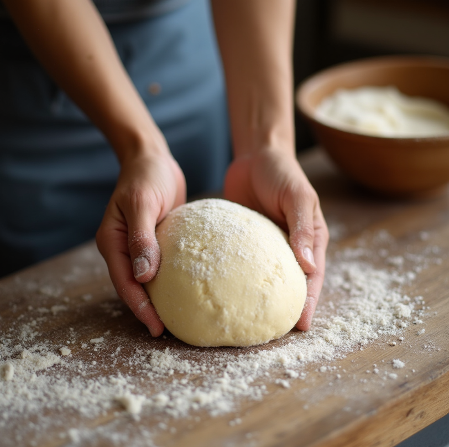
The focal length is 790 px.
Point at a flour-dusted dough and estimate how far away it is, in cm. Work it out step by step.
Pixel: (225, 276)
Edges: (158, 225), (292, 327)
Apparent span = sqrt((292 - 158)**2 + (327 - 225)**2) = 168 px
True span ~ 16.0 cm
Distance = focal length * true span / apparent span = 790 * 16.0 / 168 = 75.2 cm
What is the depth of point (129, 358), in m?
0.742
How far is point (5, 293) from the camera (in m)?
0.857
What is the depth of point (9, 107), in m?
0.968
